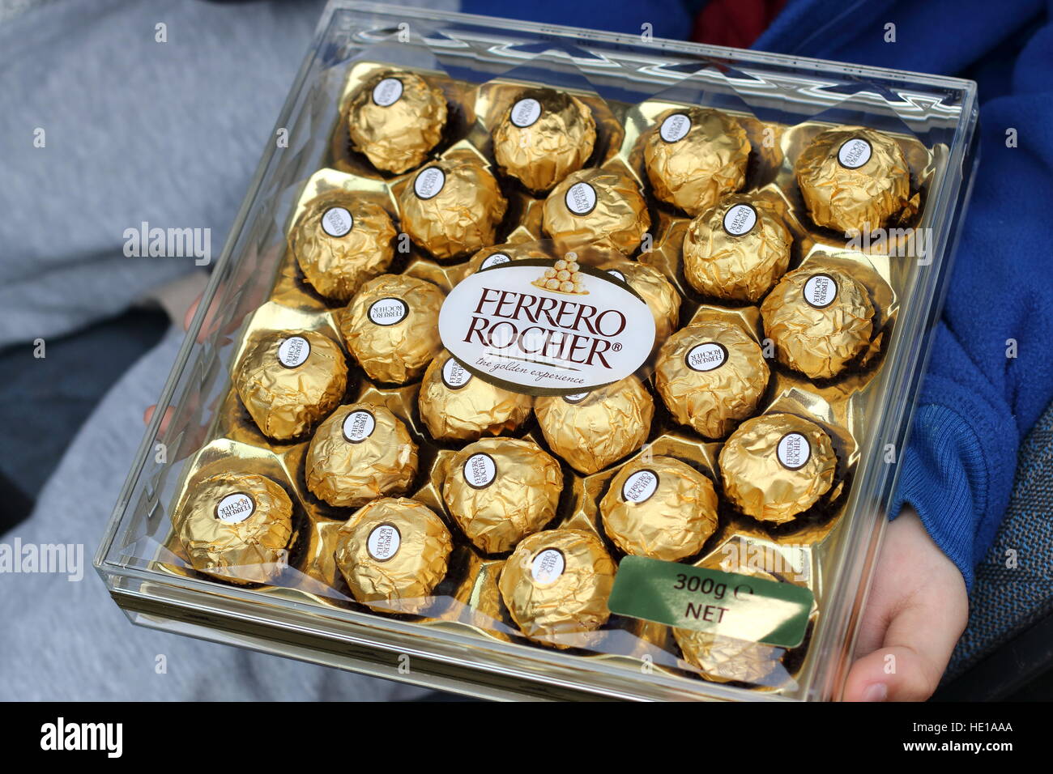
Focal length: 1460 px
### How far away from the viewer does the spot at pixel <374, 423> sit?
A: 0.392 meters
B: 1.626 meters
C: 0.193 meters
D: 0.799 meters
A

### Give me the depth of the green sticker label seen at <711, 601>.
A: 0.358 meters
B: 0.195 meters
A

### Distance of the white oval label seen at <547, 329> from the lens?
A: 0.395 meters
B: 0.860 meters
A

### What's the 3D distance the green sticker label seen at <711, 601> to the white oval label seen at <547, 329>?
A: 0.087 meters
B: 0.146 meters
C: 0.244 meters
A

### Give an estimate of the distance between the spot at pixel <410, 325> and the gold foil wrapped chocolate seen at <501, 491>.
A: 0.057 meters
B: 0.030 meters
A

